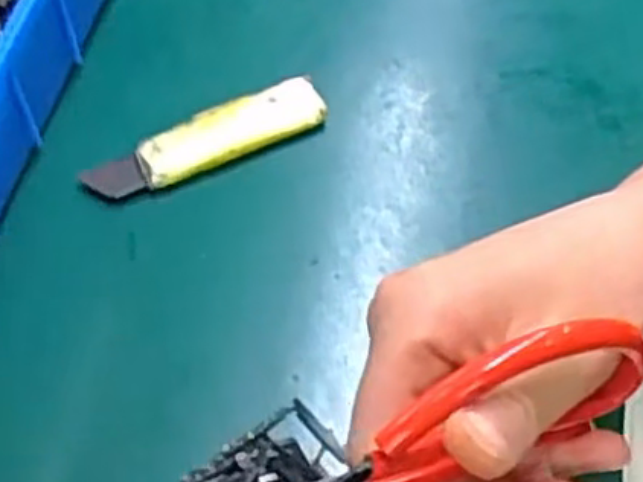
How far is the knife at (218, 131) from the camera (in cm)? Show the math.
Edges: (86, 188), (321, 95)
True size across the view ≈ 10.9 cm
Size in pixels = √((321 - 86)² + (188 - 95)²) = 253 px
Focal length ≈ 980 px
Distance from the camera = focal length · true size / size in pixels = 980 · 10.9 / 253 = 42.2 cm
